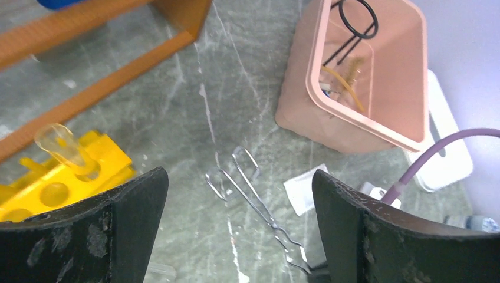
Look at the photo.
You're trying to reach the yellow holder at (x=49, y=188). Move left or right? Left.
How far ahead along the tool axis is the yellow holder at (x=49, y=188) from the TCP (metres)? 0.028 m.
